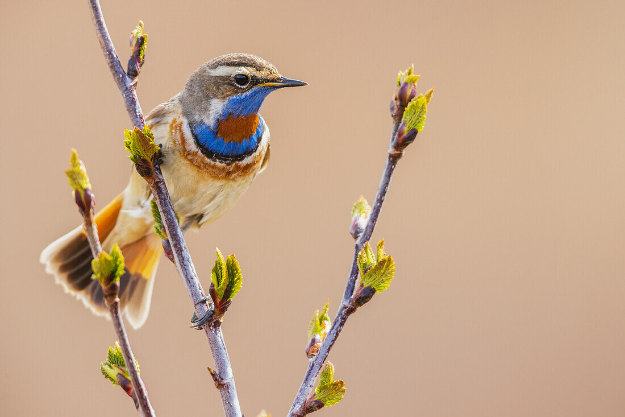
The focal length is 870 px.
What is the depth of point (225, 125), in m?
0.325
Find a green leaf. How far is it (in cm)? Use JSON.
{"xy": [219, 275], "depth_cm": 24.2}
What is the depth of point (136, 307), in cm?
38.1
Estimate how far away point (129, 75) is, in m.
0.254
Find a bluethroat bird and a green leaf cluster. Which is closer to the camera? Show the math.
Bluethroat bird: at (191, 174), depth: about 32.5 cm
Green leaf cluster: at (226, 277), depth: about 24.2 cm
Depths: 24.2 < 32.5
Closer: green leaf cluster
